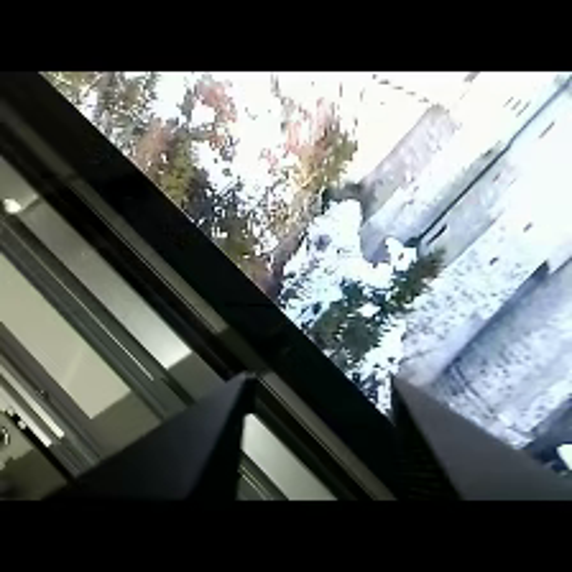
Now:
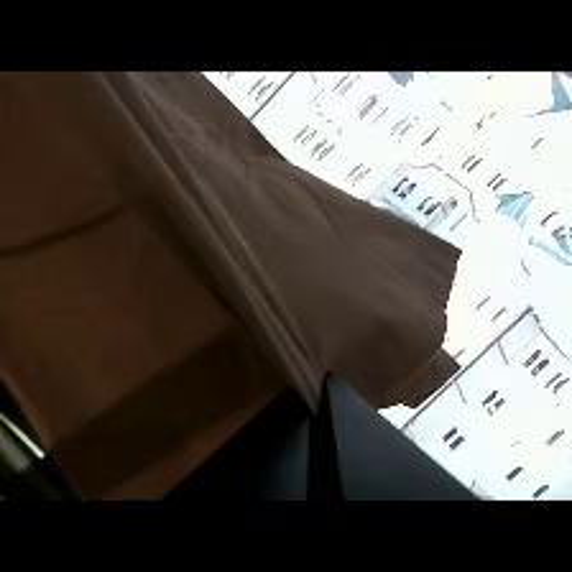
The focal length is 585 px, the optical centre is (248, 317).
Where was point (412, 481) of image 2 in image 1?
on the gripper
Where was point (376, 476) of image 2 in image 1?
on the gripper
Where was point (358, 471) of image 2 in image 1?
on the gripper
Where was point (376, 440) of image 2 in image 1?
on the gripper
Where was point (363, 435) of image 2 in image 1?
on the gripper
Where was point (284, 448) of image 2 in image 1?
on the gripper
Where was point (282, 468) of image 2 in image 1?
on the gripper
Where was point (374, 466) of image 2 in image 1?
on the gripper
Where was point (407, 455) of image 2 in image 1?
on the gripper
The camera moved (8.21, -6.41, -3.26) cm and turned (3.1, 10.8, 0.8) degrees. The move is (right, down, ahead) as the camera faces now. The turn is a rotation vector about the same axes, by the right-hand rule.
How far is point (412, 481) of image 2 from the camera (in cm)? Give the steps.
In image 1: it moves with the camera, so can't triangulate
Depth by eye ≈ 10.4 cm
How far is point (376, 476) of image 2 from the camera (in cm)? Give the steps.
In image 1: it moves with the camera, so can't triangulate
Depth by eye ≈ 10.7 cm
